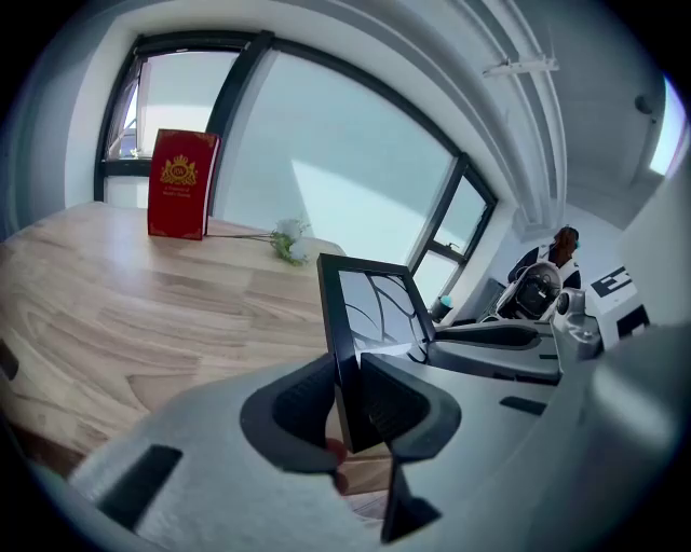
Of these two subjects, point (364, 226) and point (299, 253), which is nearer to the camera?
point (299, 253)

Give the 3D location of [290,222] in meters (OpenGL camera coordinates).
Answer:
(-0.143, 0.139, -0.411)

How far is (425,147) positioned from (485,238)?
134.3cm

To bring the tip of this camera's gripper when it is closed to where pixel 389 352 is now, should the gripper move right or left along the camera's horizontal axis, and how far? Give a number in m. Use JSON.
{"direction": "right", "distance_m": 0.030}

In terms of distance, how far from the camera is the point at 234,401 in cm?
4.9

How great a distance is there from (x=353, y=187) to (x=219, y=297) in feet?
3.43

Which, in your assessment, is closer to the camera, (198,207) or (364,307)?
(364,307)

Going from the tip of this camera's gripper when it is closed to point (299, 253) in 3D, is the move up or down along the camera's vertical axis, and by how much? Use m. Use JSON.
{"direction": "up", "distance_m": 0.105}

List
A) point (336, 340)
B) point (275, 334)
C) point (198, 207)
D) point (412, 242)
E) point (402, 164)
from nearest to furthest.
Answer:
point (336, 340) < point (275, 334) < point (198, 207) < point (402, 164) < point (412, 242)

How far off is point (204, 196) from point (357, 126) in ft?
3.27

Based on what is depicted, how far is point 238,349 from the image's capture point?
0.17 metres

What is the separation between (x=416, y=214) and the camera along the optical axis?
4.202ft

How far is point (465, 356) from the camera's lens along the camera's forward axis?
9.0 centimetres

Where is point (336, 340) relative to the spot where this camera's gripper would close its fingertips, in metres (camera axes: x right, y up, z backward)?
(-0.014, 0.005, -0.005)

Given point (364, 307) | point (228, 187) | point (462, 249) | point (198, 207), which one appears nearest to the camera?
point (364, 307)

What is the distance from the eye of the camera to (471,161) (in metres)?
1.07

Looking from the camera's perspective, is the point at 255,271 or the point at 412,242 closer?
the point at 255,271

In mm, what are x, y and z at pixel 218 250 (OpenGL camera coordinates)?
(-307, 58, -337)

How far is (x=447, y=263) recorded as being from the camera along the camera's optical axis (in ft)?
5.60

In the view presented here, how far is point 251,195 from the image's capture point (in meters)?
0.84

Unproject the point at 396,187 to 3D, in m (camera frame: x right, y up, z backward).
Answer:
(0.392, 0.661, -1.108)

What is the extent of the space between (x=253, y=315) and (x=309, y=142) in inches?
40.07

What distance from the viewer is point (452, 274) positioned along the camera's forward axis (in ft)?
6.11

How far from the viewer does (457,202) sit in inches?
52.43

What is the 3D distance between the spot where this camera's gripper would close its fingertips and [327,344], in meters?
0.02

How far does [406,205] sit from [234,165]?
48.46 inches

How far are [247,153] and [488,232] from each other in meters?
2.44
